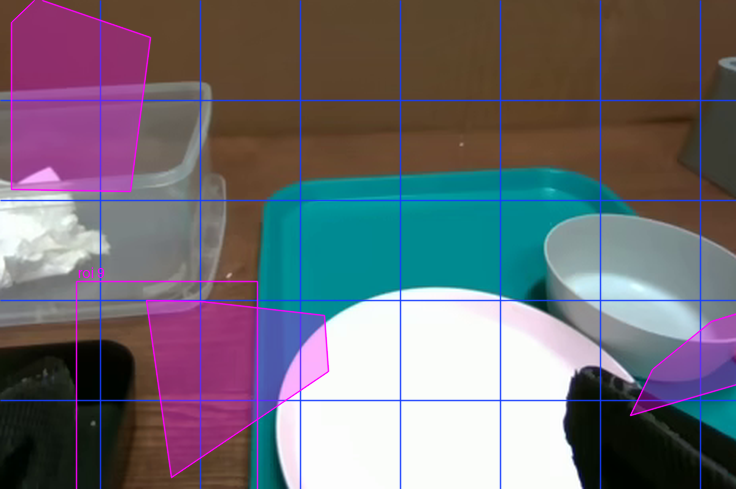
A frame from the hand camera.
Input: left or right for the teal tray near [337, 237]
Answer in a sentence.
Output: In the photo, the teal tray near [337, 237] is found to the right of the gripper.
